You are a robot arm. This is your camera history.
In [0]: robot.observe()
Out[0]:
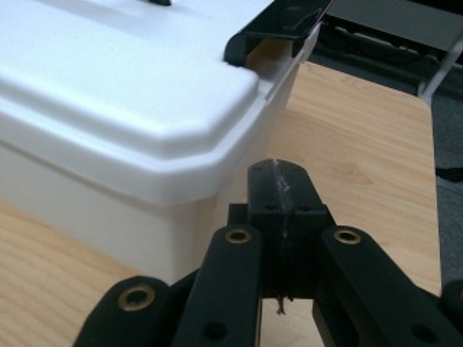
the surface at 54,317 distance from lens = 0.190 m
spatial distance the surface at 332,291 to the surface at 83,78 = 0.103 m
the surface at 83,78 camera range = 0.109 m
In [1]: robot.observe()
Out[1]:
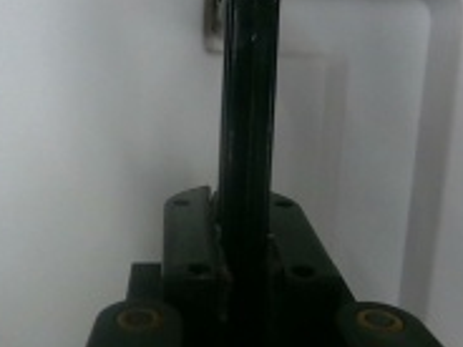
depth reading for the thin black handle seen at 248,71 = 0.081 m
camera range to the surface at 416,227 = 0.170 m
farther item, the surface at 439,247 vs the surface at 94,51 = The surface at 439,247
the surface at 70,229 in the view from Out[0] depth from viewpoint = 0.204 m
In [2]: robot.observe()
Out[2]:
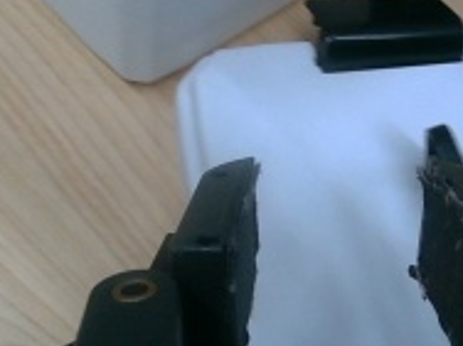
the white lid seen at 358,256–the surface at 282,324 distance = 0.036 m
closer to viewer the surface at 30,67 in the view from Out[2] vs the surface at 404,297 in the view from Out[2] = The surface at 404,297 in the view from Out[2]
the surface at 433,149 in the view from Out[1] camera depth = 0.167 m
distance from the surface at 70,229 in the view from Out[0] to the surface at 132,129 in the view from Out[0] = 0.137 m
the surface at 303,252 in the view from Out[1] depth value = 0.087 m
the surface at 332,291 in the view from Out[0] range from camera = 0.071 m
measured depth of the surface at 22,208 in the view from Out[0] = 0.220 m
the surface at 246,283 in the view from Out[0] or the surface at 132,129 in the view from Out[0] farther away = The surface at 132,129 in the view from Out[0]
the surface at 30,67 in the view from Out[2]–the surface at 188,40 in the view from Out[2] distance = 0.065 m
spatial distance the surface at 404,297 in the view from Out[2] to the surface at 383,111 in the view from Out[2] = 0.072 m
